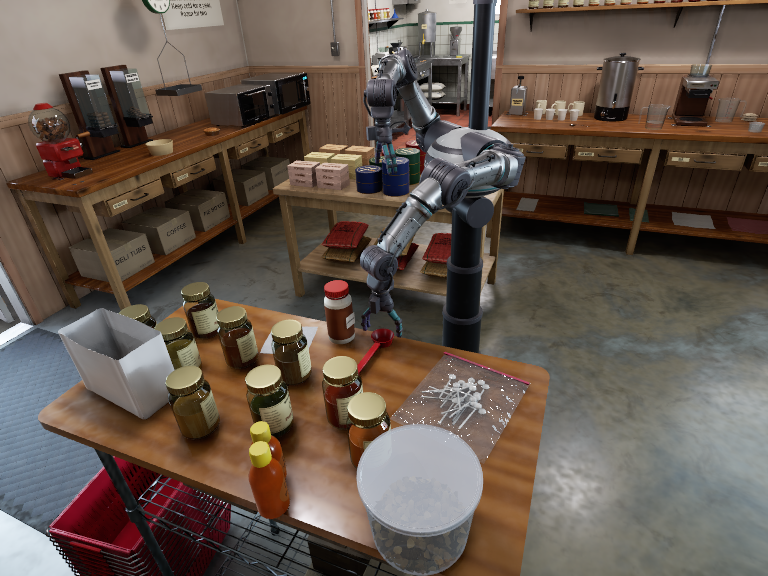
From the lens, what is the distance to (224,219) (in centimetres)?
388.3

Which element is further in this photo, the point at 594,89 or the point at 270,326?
the point at 594,89

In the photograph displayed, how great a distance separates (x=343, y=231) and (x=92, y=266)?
1648 mm

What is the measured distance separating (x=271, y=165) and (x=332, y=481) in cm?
406.3

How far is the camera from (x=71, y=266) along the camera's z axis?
323.8 centimetres

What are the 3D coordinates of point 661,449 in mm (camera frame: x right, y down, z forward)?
(1200, 698, 2023)

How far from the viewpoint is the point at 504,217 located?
4.23m

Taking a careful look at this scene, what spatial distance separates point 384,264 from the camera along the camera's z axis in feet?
3.10

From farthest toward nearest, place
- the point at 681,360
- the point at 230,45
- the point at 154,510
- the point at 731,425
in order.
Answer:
the point at 230,45 → the point at 681,360 → the point at 731,425 → the point at 154,510

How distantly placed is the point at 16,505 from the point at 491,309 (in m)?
2.56

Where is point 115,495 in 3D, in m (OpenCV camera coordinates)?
(-0.867, 0.670, 1.510)

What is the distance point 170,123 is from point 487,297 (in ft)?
9.50

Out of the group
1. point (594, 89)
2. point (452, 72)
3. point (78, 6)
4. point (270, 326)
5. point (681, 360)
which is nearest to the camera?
point (270, 326)

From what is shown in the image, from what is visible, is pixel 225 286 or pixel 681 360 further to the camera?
pixel 225 286

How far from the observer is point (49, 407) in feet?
3.12

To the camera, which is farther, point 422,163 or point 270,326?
point 422,163

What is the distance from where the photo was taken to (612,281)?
3.21 metres

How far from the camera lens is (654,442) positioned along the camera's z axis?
205.6 cm

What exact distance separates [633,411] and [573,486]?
0.57 m

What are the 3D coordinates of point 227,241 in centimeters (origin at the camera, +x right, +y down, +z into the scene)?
(-135.7, -40.3, 405.7)

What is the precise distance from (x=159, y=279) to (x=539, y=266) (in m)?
2.84

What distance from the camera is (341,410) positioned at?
834 mm

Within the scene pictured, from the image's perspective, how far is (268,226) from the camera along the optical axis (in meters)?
4.30
